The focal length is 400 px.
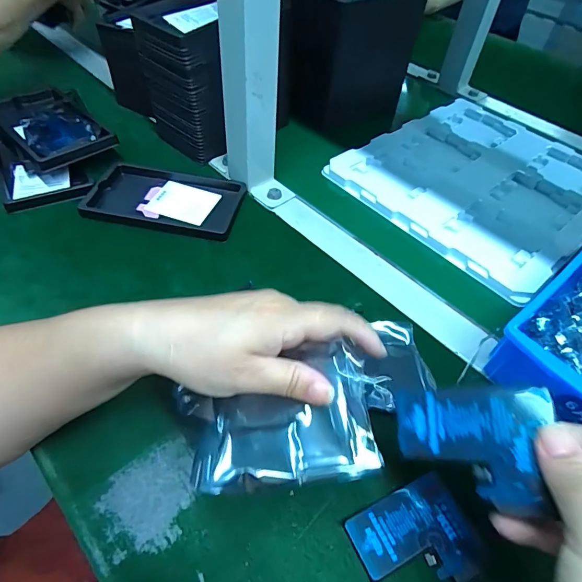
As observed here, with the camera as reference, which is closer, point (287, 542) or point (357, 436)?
point (357, 436)

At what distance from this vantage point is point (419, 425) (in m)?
0.22

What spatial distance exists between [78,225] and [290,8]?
1.130 feet

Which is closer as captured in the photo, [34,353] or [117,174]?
[34,353]

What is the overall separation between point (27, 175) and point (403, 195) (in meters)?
0.44

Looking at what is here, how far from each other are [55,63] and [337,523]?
767mm

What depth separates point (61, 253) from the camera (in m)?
0.39

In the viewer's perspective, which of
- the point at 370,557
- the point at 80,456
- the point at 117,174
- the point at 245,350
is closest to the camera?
the point at 245,350

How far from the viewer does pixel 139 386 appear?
304 mm

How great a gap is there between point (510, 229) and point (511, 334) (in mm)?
227

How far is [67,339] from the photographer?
0.741ft

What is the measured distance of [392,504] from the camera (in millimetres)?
264

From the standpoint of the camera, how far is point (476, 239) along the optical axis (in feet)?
1.49

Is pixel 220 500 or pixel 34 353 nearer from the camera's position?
pixel 34 353

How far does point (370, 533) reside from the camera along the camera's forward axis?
252 mm

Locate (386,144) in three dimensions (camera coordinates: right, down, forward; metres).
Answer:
(0.133, -0.203, 0.557)

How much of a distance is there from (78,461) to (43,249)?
8.82 inches

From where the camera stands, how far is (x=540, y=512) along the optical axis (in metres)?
0.19

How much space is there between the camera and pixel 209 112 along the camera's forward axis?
18.12 inches

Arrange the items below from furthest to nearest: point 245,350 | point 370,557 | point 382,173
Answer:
point 382,173 > point 370,557 > point 245,350

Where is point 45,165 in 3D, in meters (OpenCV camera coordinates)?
(-0.271, -0.138, 0.442)

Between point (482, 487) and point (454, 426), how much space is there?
31 millimetres

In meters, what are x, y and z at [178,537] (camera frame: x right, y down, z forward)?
(-0.070, 0.152, 0.248)
